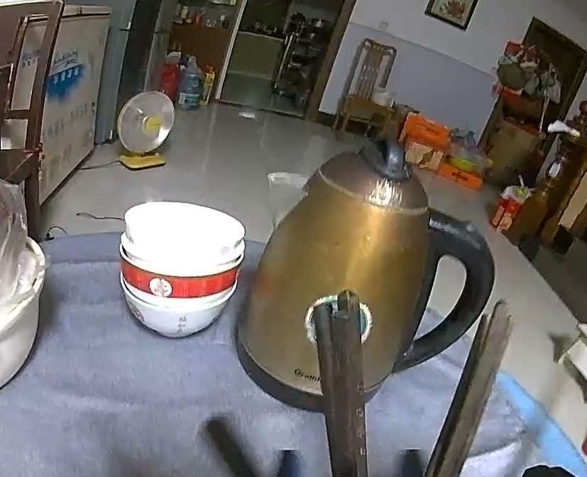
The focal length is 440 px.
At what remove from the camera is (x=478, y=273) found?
369 millimetres

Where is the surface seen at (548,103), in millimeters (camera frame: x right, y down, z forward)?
(2827, -1752, 4326)

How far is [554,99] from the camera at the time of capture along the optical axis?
430.4cm

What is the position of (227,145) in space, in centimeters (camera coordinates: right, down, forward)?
(-46.7, -66.6, 303.2)

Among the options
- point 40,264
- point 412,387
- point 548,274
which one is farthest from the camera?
point 548,274

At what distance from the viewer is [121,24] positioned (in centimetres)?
217.4

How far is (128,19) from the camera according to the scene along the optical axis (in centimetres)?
218.9

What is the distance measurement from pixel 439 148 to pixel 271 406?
12.952 ft

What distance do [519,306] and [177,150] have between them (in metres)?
2.242

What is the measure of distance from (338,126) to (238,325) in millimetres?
4096

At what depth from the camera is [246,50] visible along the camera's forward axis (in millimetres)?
4441

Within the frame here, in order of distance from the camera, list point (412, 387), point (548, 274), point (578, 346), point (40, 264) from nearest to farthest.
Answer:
point (40, 264) < point (412, 387) < point (578, 346) < point (548, 274)

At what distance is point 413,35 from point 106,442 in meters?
4.530

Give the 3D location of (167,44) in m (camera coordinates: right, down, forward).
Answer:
(-1.111, -1.748, 3.462)

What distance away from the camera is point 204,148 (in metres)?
2.891

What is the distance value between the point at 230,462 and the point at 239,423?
0.042m

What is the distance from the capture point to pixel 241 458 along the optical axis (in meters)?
0.312

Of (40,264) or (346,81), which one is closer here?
(40,264)

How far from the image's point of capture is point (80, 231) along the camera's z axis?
1.679 metres

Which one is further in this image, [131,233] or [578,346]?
[578,346]

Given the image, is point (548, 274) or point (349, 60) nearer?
point (548, 274)

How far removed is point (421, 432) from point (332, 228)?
220 mm

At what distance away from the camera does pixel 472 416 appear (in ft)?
0.595
